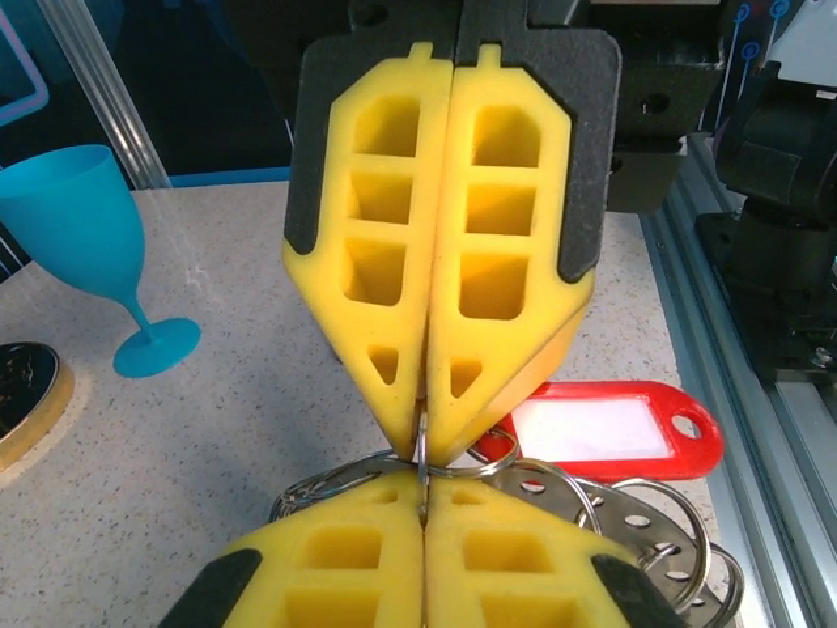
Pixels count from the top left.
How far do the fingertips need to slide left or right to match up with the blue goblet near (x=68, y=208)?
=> Left by 22.9 cm
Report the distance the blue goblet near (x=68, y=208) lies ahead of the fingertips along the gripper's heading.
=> 24.5 cm
